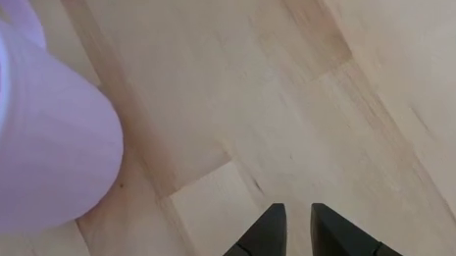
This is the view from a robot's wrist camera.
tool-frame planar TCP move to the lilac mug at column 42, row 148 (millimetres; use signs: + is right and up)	-90, 21
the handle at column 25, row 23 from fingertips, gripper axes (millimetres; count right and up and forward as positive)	-138, 66, 82
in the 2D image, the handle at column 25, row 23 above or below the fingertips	above
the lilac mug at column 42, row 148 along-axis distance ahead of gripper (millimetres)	9
